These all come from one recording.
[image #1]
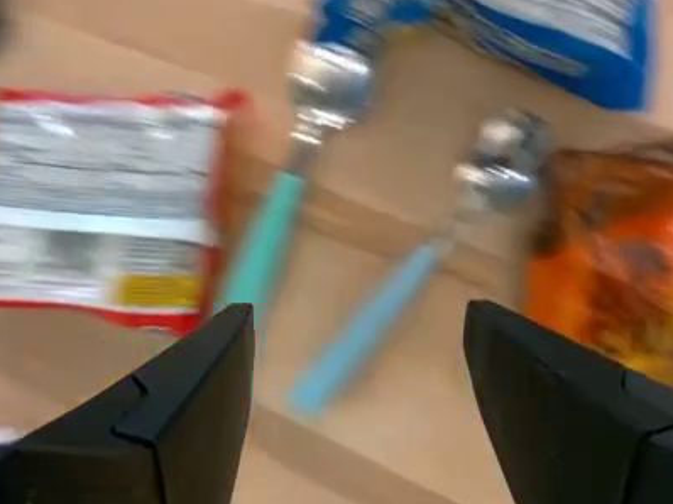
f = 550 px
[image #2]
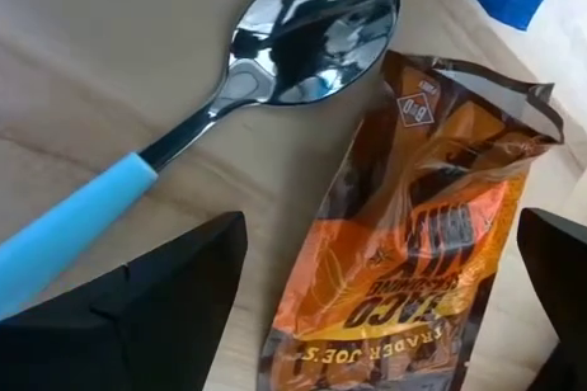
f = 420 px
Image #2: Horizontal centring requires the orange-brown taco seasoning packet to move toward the left.
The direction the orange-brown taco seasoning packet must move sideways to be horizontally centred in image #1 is left.
